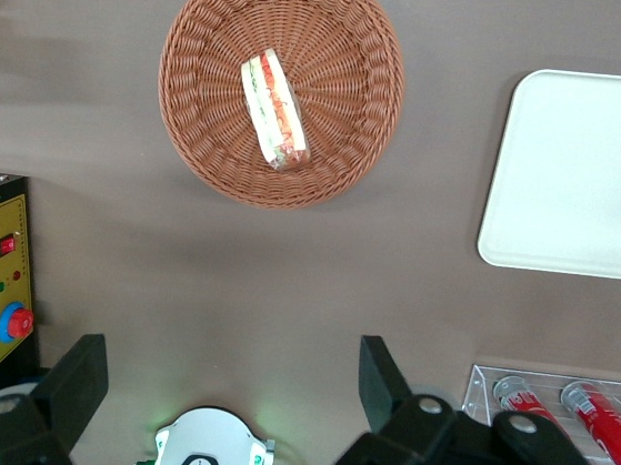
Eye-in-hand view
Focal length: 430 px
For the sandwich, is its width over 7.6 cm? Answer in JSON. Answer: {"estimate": false}
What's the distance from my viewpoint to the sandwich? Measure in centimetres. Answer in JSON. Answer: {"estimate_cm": 48.4}
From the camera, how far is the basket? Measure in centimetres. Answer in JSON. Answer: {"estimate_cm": 55.6}
